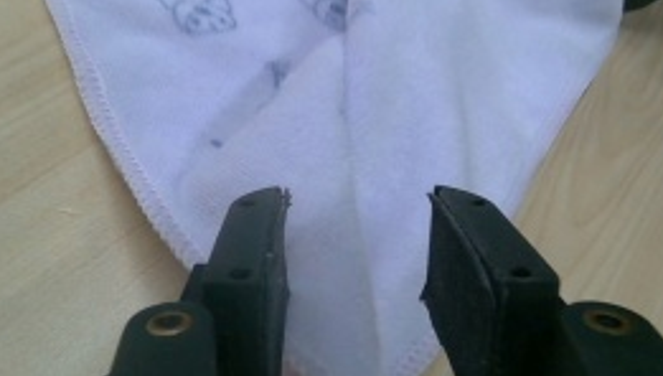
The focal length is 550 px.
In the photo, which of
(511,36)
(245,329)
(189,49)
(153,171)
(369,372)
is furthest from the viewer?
(511,36)

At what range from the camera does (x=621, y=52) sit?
26.7 centimetres

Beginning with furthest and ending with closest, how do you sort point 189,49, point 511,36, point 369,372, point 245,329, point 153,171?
1. point 511,36
2. point 189,49
3. point 153,171
4. point 369,372
5. point 245,329

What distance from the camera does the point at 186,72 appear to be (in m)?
0.156

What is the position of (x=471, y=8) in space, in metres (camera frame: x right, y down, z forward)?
(0.053, -0.068, 0.214)

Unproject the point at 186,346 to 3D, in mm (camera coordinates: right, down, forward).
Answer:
(-17, 19, 64)

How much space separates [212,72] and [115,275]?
0.214ft

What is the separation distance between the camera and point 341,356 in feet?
0.330

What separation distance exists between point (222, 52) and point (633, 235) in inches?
6.13

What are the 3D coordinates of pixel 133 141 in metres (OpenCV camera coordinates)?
(-0.049, -0.011, 0.133)

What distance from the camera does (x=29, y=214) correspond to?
12.7 cm

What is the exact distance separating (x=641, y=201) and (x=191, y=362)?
201mm

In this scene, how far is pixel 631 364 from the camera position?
62 millimetres

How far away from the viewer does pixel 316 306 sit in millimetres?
104

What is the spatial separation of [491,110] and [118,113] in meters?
0.123

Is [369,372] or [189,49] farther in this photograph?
[189,49]

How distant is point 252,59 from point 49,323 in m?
0.092

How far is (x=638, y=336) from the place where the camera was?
67mm

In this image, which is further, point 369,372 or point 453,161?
point 453,161

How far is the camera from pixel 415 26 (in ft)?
0.611

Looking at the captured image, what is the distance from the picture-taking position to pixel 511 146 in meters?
0.192

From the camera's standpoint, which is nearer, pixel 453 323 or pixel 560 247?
pixel 453 323

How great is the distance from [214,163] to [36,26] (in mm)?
74
